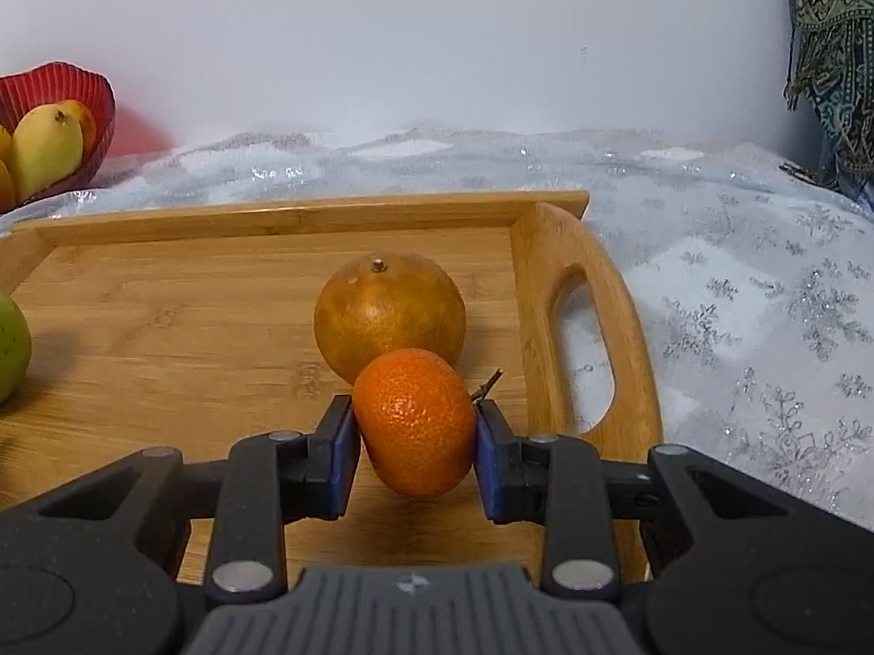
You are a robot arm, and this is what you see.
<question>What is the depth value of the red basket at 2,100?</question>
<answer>53 cm</answer>
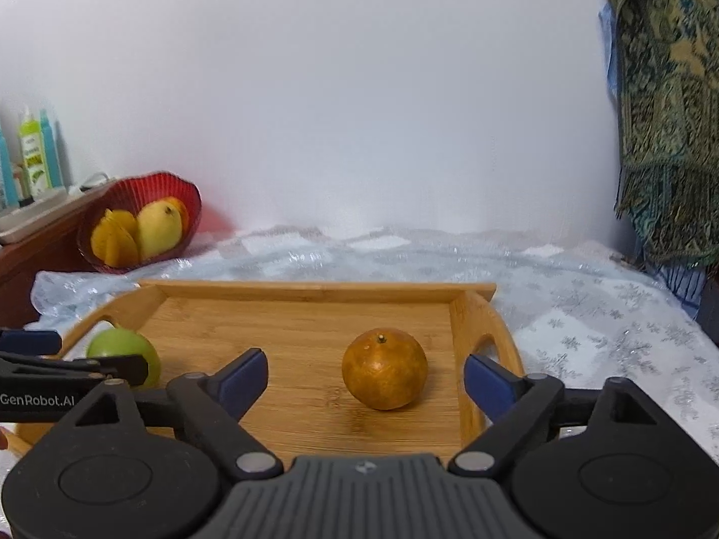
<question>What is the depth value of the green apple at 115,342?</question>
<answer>22 cm</answer>
